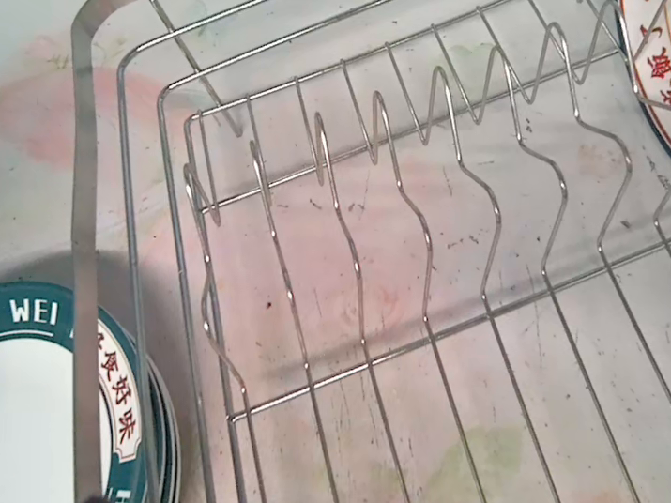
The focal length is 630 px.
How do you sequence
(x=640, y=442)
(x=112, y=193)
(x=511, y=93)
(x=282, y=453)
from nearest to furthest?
(x=640, y=442) < (x=282, y=453) < (x=511, y=93) < (x=112, y=193)

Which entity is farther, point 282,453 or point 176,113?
point 176,113

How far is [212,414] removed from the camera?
355 mm

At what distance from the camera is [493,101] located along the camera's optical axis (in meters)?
0.369

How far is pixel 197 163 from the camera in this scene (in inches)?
16.31

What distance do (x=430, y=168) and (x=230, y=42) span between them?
6.93 inches

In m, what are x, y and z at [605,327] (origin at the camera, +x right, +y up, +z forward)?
(0.137, -0.036, 0.308)

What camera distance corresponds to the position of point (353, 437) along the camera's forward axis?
32.8cm

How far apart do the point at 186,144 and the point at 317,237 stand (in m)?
0.112

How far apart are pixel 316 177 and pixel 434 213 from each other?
0.077 metres

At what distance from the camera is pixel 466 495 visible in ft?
0.997

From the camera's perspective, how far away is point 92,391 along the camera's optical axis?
0.841 ft

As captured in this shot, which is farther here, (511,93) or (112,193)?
(112,193)

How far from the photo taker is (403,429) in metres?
0.322

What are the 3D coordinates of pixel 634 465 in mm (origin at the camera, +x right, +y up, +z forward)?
(138, -90, 286)

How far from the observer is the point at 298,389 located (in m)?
0.342

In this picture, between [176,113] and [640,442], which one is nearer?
[640,442]

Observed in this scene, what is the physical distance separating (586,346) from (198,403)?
0.657 ft

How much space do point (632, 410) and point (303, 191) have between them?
210mm

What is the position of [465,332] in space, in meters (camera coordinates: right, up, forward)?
(0.069, -0.038, 0.328)

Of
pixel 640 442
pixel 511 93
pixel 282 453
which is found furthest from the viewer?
pixel 511 93

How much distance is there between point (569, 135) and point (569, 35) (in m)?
0.069

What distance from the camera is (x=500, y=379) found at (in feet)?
1.034
